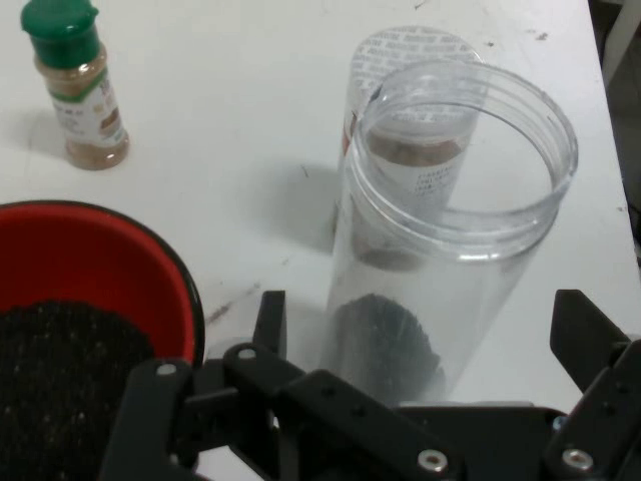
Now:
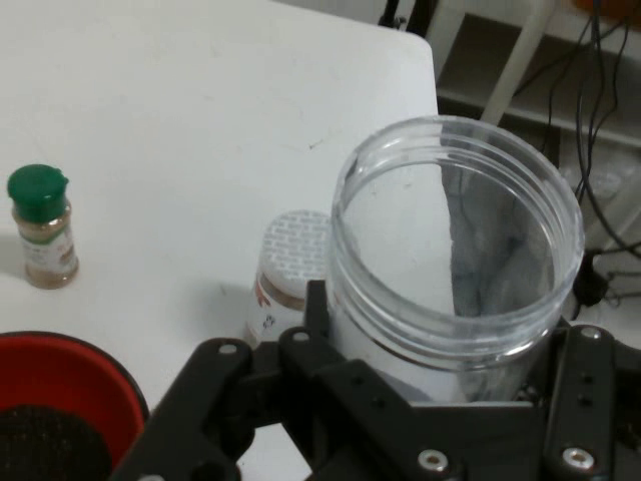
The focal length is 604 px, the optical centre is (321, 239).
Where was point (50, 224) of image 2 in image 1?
[80, 71]
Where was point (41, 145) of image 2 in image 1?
hidden
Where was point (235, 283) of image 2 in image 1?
[321, 162]
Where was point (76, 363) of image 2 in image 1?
[109, 241]
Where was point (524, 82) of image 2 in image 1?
out of view
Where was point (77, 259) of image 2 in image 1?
[126, 133]
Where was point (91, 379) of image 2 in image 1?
[129, 263]
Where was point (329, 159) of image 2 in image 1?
[440, 21]
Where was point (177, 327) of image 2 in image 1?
[248, 215]
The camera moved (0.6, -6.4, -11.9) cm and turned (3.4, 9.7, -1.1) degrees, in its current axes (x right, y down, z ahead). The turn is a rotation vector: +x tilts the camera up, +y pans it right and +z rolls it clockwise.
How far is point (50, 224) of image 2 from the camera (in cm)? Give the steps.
In image 1: (80, 71)
Lens distortion: small
With the camera's turn undone = (80, 71) rotated by (-3.4, -9.7, 1.1) degrees = (-40, 90)
Shift in y = 90 - 224 = -134 px
Pixels from centre = 90 - 239 = -149 px
Depth = (focal length · move down - pixels from centre · move ahead) / shift = (604 · (-6.4) - (-149) · (-11.9)) / (-134) = (-3865.6 - 1773.1) / (-134) = -5638.7 / (-134) = 42.1 cm
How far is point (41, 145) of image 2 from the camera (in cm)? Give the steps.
In image 1: hidden, so can't triangulate
Depth ≈ 56.7 cm
